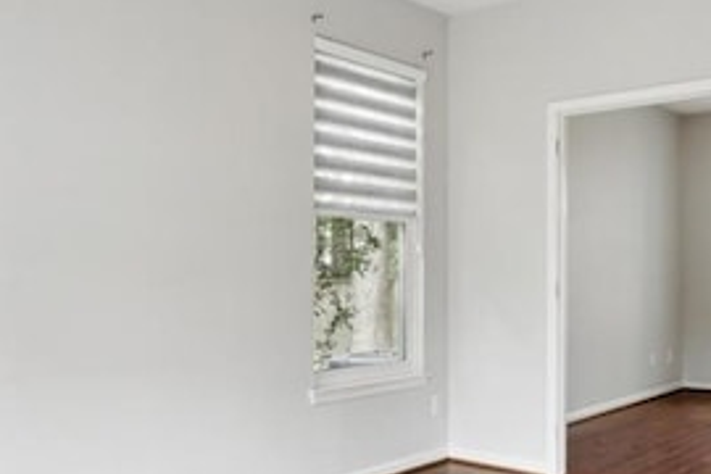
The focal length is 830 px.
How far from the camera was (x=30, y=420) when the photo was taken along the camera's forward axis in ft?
11.2

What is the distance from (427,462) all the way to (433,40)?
2754 mm

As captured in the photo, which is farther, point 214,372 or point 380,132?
point 380,132

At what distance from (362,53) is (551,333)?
2.03 metres

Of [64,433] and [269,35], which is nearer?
[64,433]

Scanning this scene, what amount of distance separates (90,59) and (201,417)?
1693mm

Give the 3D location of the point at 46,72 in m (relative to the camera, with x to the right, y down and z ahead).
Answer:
(-1.24, -0.66, 3.55)

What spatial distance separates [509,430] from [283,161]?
7.33ft

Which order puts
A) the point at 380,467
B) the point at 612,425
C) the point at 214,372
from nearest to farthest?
the point at 214,372 → the point at 380,467 → the point at 612,425

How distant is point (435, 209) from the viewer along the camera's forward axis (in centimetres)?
543

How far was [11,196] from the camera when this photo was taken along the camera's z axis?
11.2 feet

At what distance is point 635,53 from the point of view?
15.4ft

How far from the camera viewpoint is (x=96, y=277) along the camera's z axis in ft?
12.0

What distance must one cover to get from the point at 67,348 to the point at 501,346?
273cm

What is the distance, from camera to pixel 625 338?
7.58 m

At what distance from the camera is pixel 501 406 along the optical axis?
5.23 meters

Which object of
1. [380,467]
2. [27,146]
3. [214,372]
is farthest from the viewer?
[380,467]

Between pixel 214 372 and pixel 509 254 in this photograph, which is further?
pixel 509 254

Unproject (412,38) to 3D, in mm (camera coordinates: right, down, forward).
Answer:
(378, -1253, 5337)

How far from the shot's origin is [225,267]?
4.16m

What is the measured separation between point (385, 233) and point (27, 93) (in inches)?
92.9

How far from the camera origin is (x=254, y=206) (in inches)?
170

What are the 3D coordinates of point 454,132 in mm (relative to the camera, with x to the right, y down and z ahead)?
(677, -688, 5560)
